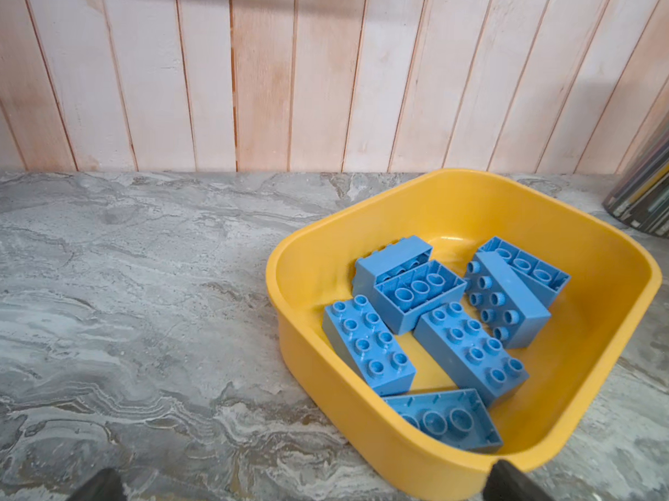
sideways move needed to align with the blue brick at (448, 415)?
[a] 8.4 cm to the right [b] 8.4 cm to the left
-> a
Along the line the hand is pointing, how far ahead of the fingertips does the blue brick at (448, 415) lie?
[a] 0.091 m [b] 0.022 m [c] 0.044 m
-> a
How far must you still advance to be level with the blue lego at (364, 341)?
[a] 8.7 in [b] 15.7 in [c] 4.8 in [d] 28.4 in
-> c
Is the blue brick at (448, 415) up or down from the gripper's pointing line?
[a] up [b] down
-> b
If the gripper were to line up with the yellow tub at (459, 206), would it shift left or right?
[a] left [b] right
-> b
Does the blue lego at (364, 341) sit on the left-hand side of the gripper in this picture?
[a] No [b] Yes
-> a
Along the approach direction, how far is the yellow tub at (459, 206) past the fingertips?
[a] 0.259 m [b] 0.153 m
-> a
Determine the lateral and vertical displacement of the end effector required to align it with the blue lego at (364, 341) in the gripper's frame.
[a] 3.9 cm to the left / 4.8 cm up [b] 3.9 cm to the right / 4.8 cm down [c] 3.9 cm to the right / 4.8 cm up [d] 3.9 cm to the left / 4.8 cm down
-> b
